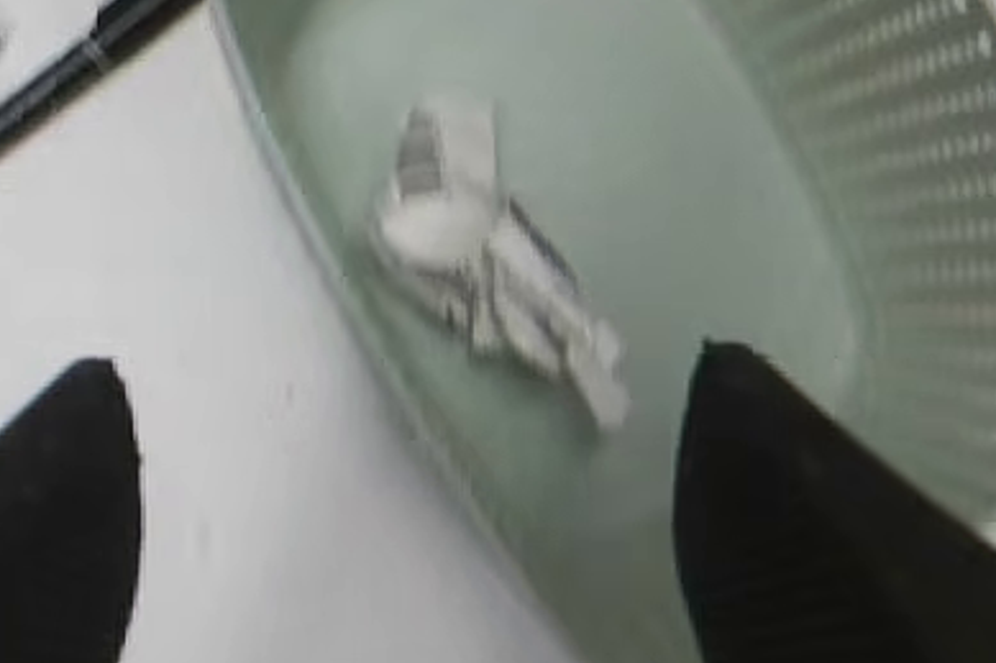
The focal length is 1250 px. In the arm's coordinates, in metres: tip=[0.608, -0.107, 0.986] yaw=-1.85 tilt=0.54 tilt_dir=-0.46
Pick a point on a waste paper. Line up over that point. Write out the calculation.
Waste paper: pixel (490, 262)
Going straight down, the gripper lands at: (319, 373)
Error right in the image ~ 0.042 m
Error up in the image ~ 0.028 m
Image right, in the arm's axes = (cos(yaw), sin(yaw)) = (cos(-1.85), sin(-1.85)) = (-0.276, -0.961)
Image up, in the arm's axes = (-sin(yaw), cos(yaw)) = (0.961, -0.276)
Move = error right * image right + error up * image up = 0.042 * (-0.276, -0.961) + 0.028 * (0.961, -0.276) = (0.015, -0.048) m
Target = tip + move = (0.608, -0.107) + (0.015, -0.048) = (0.623, -0.155) m
Distance to move = sqrt(0.015**2 + (-0.048)**2) = 0.050 m
Lined up to begin with (within 0.02 m)? 0.050 >= 0.02, so no
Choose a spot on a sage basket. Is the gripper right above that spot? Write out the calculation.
Sage basket: pixel (938, 57)
Going straight down, the gripper lands at: (319, 373)
Error right in the image ~ 0.140 m
Error up in the image ~ 0.073 m
Image right, in the arm's axes = (cos(yaw), sin(yaw)) = (cos(-1.85), sin(-1.85)) = (-0.276, -0.961)
Image up, in the arm's axes = (-sin(yaw), cos(yaw)) = (0.961, -0.276)
Move = error right * image right + error up * image up = 0.140 * (-0.276, -0.961) + 0.073 * (0.961, -0.276) = (0.032, -0.155) m
Target = tip + move = (0.608, -0.107) + (0.032, -0.155) = (0.640, -0.262) m
Distance to move = sqrt(0.032**2 + (-0.155)**2) = 0.158 m
Lined up (within 0.02 m)? 0.158 >= 0.02, so no
